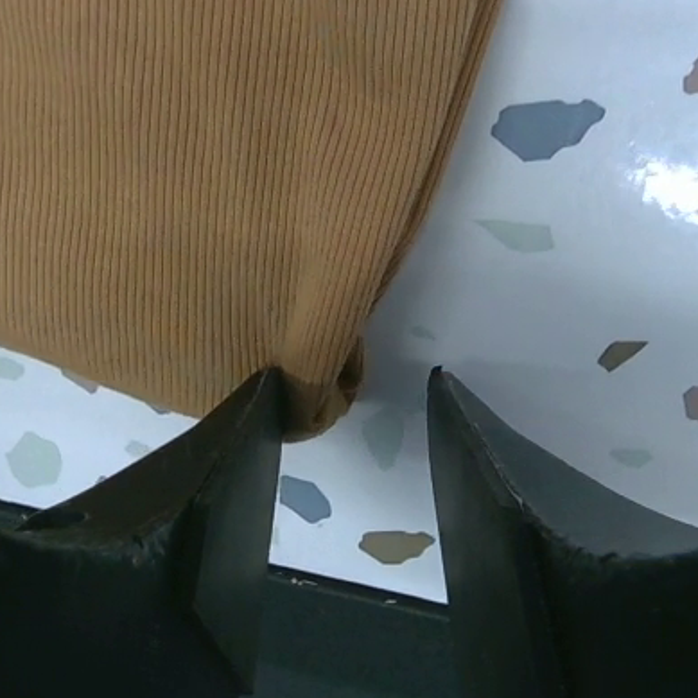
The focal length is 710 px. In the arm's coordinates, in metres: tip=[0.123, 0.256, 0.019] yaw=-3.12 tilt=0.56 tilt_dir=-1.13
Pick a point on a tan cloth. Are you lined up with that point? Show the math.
Tan cloth: pixel (117, 119)
Where the gripper would land: (360, 379)
Offset right in the image ≈ -0.046 m
Offset up in the image ≈ 0.055 m
Image right, in the arm's axes = (cos(yaw), sin(yaw)) = (cos(-3.12), sin(-3.12)) = (-1.000, -0.022)
Image up, in the arm's axes = (-sin(yaw), cos(yaw)) = (0.022, -1.000)
Move = offset right * image right + offset up * image up = -0.046 * (-1.000, -0.022) + 0.055 * (0.022, -1.000) = (0.047, -0.054) m
New position = tip + move = (0.123, 0.256) + (0.047, -0.054) = (0.170, 0.202) m
Distance to move = sqrt(0.047^2 + (-0.054)^2) = 0.072 m
Lined up (within 0.02 m)? 0.072 >= 0.02, so no
